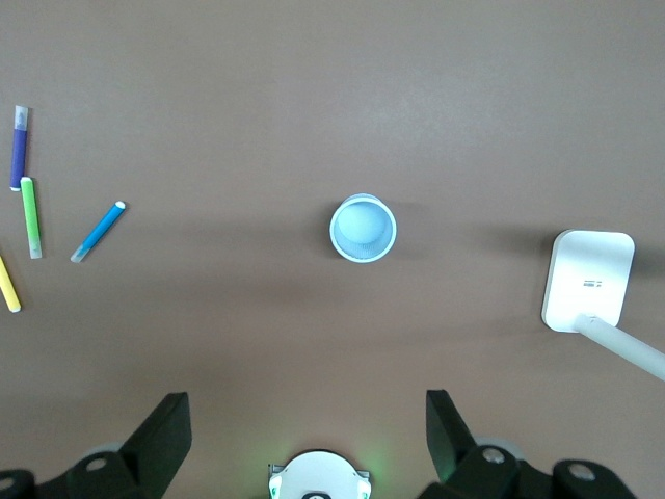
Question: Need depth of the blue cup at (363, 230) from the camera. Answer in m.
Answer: 0.638 meters.

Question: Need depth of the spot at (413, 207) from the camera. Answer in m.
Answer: 0.636 meters.

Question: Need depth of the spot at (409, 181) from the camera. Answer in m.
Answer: 0.627 meters.

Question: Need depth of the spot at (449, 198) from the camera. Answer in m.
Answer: 0.631 meters.

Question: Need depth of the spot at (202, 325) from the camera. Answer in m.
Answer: 0.690 meters.

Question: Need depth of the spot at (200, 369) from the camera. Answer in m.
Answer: 0.708 meters.

